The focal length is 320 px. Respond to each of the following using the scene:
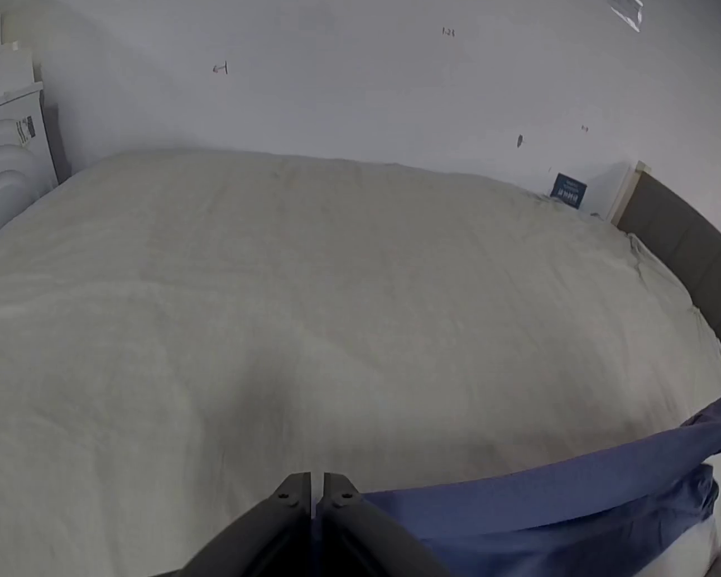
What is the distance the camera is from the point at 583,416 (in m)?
0.314

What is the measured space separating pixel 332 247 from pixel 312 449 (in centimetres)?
30.3

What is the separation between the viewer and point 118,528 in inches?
5.43

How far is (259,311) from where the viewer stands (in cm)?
33.6

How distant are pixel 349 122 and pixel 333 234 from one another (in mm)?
585

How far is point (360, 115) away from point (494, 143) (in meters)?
0.461

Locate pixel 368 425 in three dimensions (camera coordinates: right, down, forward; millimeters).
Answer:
(9, 119, 260)

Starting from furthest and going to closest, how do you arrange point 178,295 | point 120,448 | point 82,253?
point 82,253 > point 178,295 > point 120,448

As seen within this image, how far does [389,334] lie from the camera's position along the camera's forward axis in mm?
350

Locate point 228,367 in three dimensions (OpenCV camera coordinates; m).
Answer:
(-0.124, 0.073, 0.274)

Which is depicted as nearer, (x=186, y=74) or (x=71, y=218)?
(x=71, y=218)

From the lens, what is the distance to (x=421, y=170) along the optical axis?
931 mm

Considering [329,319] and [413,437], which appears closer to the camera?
[413,437]

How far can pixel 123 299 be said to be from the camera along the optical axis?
1.010ft

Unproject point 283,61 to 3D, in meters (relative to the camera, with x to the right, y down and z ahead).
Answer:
(-0.193, -0.665, 0.757)

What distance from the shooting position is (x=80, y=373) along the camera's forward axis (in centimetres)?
22.5

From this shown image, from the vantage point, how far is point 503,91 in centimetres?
85.9

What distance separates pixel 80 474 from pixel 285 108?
98.0 centimetres

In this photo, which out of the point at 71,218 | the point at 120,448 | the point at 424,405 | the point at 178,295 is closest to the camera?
the point at 120,448

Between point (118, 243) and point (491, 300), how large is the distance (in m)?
0.569

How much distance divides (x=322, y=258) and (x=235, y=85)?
2.388ft

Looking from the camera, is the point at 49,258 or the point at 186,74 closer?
the point at 49,258

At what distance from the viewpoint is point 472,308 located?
41.7 centimetres
